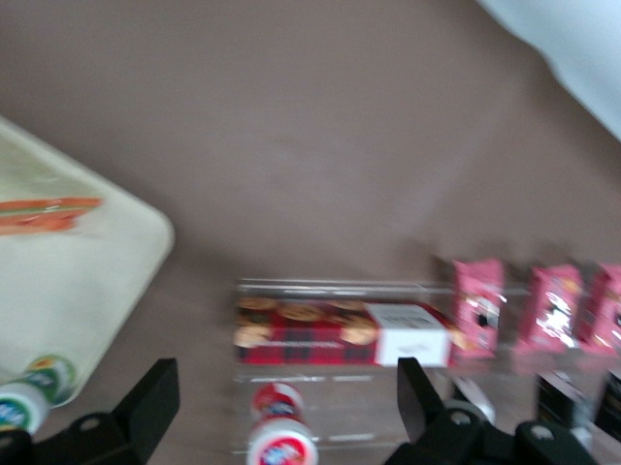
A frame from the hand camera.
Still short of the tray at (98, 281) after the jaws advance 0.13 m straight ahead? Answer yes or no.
Yes
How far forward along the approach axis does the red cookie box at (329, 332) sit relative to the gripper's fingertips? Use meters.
About 0.210 m
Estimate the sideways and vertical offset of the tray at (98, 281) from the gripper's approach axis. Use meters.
Left 0.244 m, down 0.039 m
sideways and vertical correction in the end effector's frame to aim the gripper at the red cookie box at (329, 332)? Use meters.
Right 0.023 m, down 0.074 m
